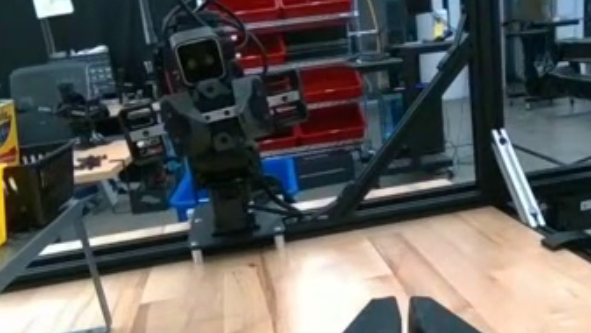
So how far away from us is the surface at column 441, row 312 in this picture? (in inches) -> 3.7
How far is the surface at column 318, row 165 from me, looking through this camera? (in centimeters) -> 400.3
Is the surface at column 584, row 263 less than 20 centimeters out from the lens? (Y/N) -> N
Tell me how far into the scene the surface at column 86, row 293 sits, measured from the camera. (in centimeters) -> 68.4
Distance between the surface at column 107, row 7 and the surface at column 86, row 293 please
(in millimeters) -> 3807
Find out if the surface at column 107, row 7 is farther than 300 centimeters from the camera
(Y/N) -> Y
